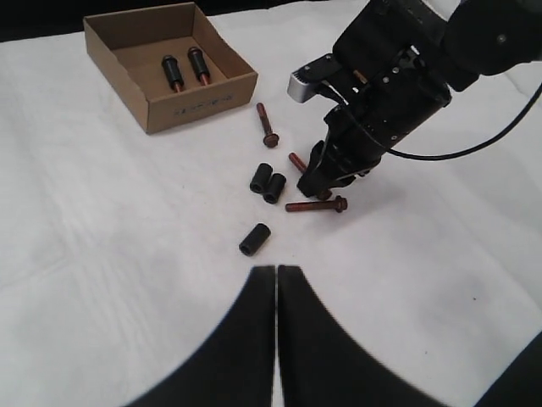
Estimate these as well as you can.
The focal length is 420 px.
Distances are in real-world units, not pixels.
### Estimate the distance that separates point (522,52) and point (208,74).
about 38.0 cm

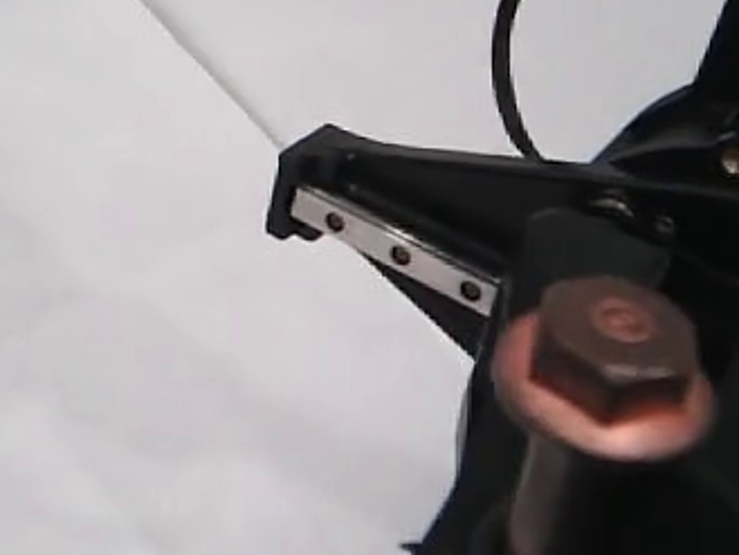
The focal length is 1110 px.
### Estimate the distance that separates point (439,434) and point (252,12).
about 35.7 cm

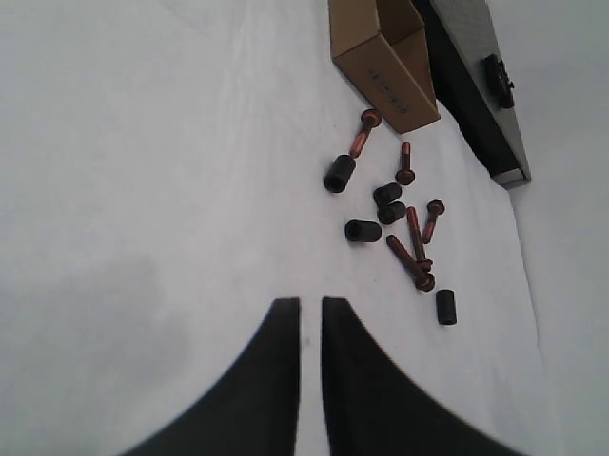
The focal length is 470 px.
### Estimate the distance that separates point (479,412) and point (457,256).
about 19.0 cm

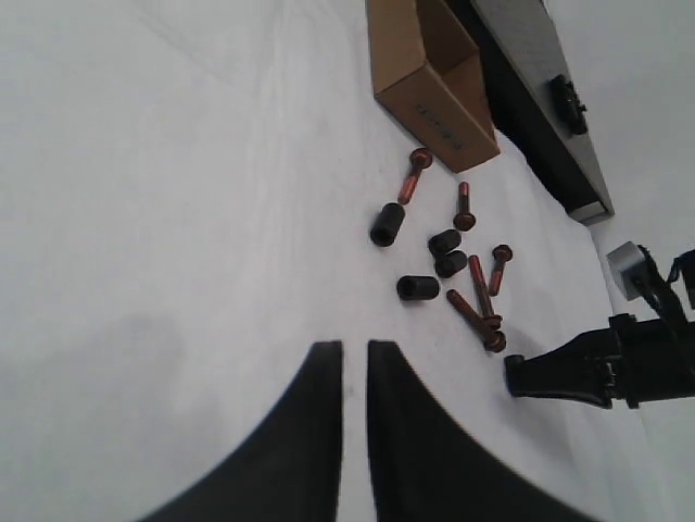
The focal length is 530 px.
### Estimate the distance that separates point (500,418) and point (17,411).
about 37.3 cm

